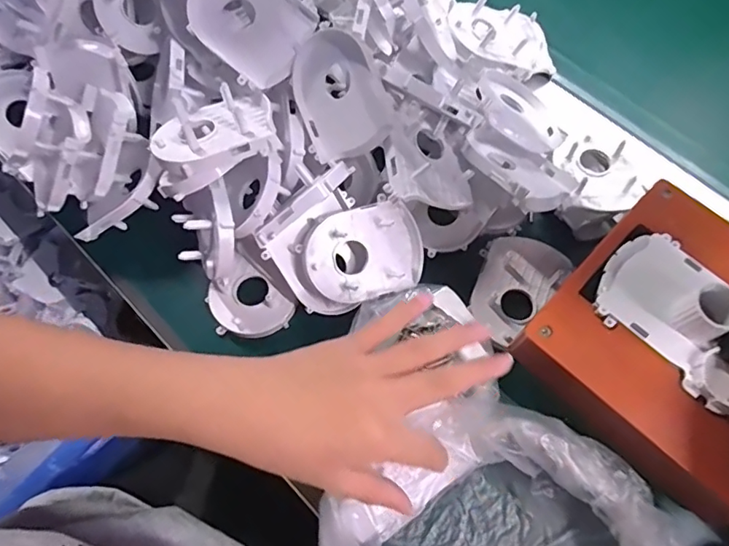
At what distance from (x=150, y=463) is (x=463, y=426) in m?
0.346

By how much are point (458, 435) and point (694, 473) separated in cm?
12.5

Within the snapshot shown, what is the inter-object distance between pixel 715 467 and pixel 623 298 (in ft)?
0.327

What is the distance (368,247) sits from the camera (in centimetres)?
36.4

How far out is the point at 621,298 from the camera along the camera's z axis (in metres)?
0.307

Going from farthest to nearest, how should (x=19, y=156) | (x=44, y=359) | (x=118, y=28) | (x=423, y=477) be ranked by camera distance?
1. (x=118, y=28)
2. (x=19, y=156)
3. (x=423, y=477)
4. (x=44, y=359)

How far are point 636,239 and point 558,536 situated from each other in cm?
19.1

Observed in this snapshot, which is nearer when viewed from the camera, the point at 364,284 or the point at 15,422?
the point at 15,422

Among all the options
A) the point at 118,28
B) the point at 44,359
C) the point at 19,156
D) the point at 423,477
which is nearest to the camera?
the point at 44,359

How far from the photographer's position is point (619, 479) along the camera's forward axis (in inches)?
11.69

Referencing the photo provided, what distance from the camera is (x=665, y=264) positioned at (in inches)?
12.42

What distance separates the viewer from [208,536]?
0.369 m

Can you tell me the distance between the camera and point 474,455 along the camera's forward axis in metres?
0.307

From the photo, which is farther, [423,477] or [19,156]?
[19,156]

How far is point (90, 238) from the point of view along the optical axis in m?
0.377

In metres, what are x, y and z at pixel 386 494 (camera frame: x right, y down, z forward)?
(0.012, 0.122, 0.285)

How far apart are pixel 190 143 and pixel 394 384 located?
0.645ft

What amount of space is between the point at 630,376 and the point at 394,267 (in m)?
0.162

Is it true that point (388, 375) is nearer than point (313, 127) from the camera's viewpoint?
Yes

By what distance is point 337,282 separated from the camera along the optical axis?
35.9cm

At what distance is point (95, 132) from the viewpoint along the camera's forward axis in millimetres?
390

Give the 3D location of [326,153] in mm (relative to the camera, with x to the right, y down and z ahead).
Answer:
(-27, -86, 372)

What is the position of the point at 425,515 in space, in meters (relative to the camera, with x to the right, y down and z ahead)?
(0.039, 0.155, 0.330)
